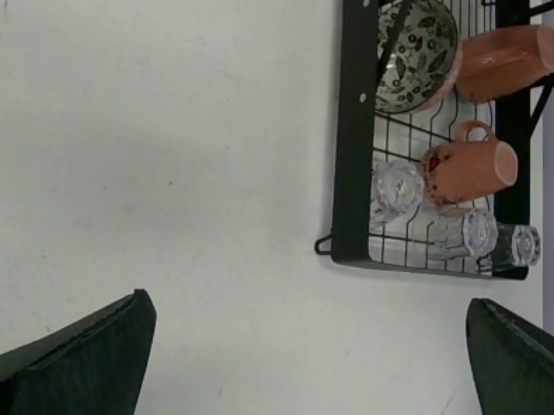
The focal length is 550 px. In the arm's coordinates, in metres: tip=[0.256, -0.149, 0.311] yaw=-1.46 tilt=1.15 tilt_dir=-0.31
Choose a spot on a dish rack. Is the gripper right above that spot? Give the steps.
Dish rack: pixel (354, 112)
Where the gripper would land: (24, 299)
Error right in the picture ≈ 0.253 m
Error up in the picture ≈ 0.178 m
Picture right, in the arm's axes = (cos(yaw), sin(yaw)) = (cos(-1.46), sin(-1.46)) = (0.111, -0.994)
Picture up, in the arm's axes = (-sin(yaw), cos(yaw)) = (0.994, 0.111)
Move = error right * picture right + error up * picture up = 0.253 * (0.111, -0.994) + 0.178 * (0.994, 0.111) = (0.205, -0.232) m
New position = tip + move = (0.256, -0.149) + (0.205, -0.232) = (0.461, -0.381) m
Distance to move = sqrt(0.205^2 + (-0.232)^2) = 0.310 m
Lined up (within 0.02 m)? 0.310 >= 0.02, so no
